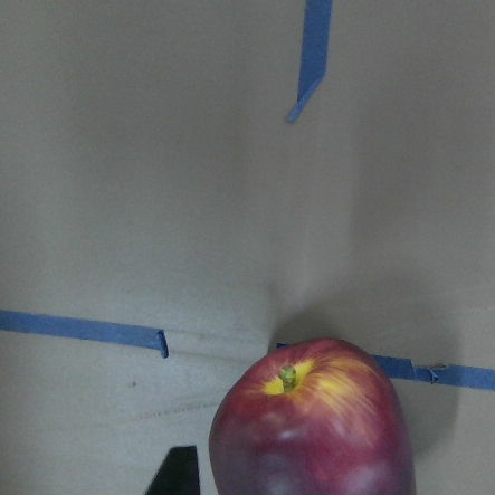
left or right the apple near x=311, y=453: left
